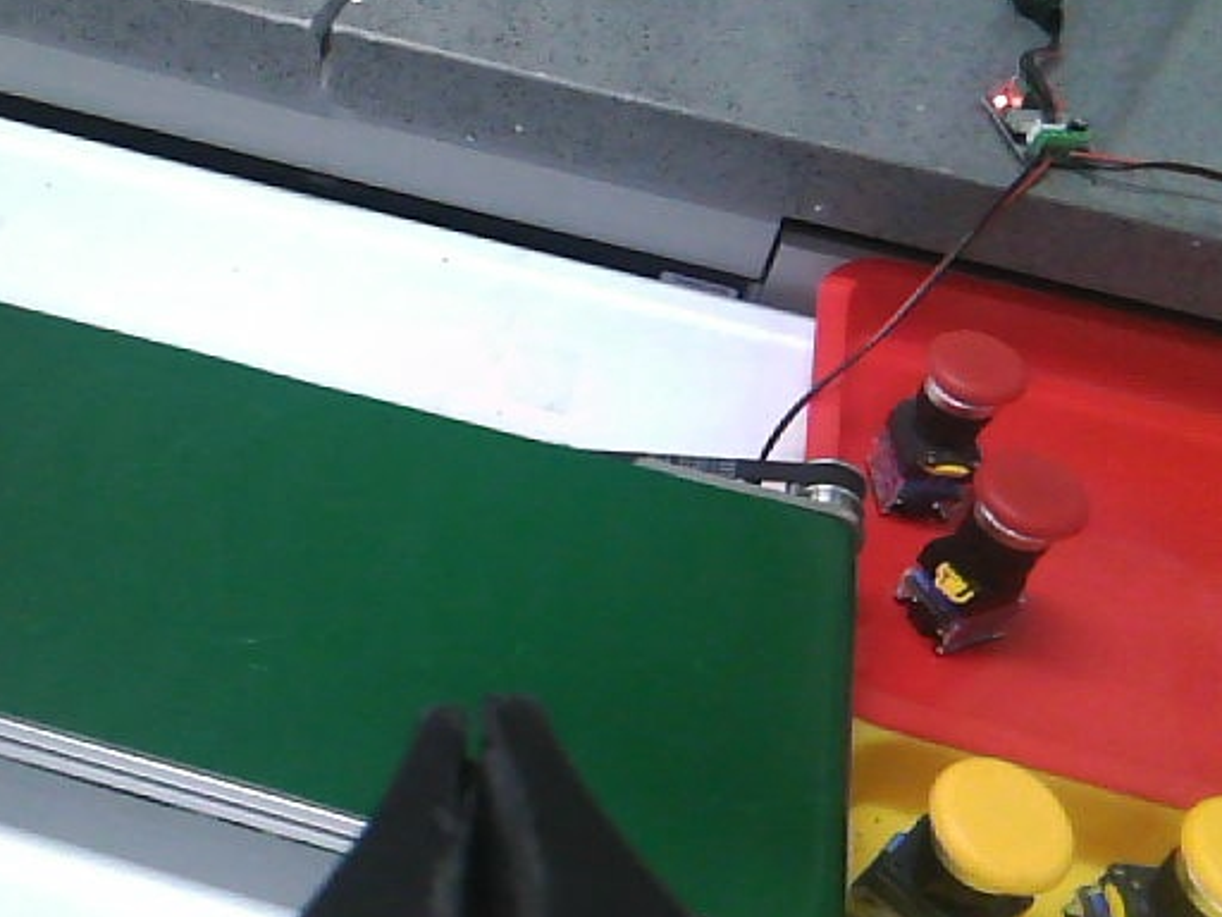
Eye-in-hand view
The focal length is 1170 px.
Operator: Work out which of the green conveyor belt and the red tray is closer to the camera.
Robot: The green conveyor belt
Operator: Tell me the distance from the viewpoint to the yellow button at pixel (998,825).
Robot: 31.1 centimetres
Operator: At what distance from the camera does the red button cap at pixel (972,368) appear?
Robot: 43.4 centimetres
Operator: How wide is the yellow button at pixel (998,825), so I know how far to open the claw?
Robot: 3.5 centimetres
